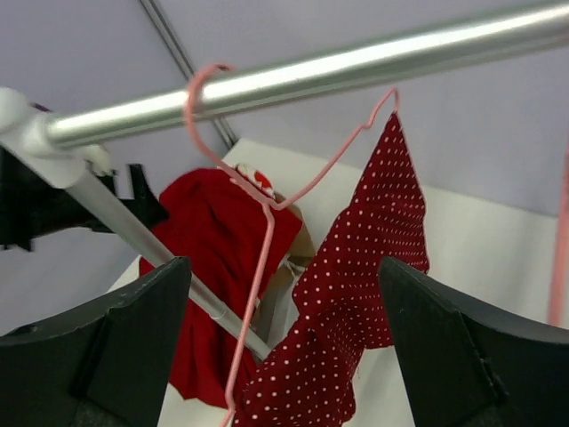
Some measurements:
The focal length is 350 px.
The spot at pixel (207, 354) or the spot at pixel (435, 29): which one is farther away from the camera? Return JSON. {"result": "spot at pixel (207, 354)"}
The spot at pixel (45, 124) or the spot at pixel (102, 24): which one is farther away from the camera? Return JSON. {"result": "spot at pixel (102, 24)"}
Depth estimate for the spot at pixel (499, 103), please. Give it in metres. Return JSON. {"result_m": 0.509}
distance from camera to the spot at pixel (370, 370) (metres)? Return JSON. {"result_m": 0.570}
